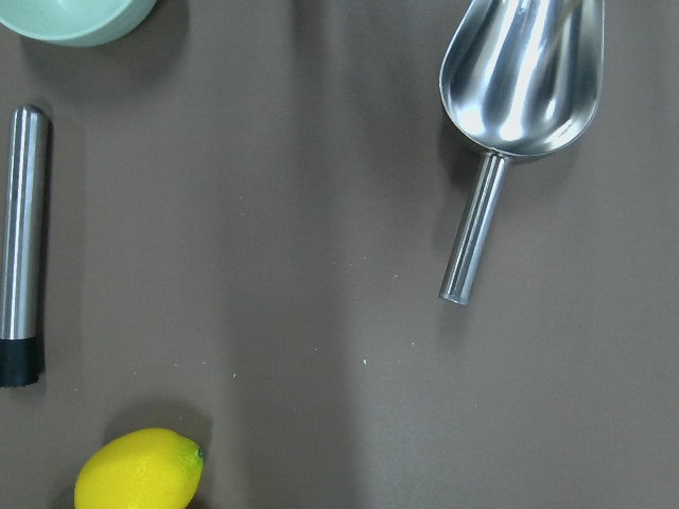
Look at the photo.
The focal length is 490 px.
The spot at (445, 158) has a depth from the camera of 34.7 centimeters.
The distance from the camera to the spot at (602, 410) comes out to 33.9 centimeters.
The scene depth at the spot at (88, 38) is 32.2 centimeters.
From where the picture was taken, the spot at (414, 417) is about 35.3 centimeters away.
Between the spot at (13, 253) and the spot at (582, 115), the more distant from the lens is the spot at (13, 253).
The straight-line distance between the spot at (602, 410) and the spot at (414, 417) is 12.9 centimeters.
The spot at (13, 253) and the spot at (445, 158) sit about 32.2 centimeters from each other.
The spot at (186, 82) is at a depth of 36.5 centimeters.
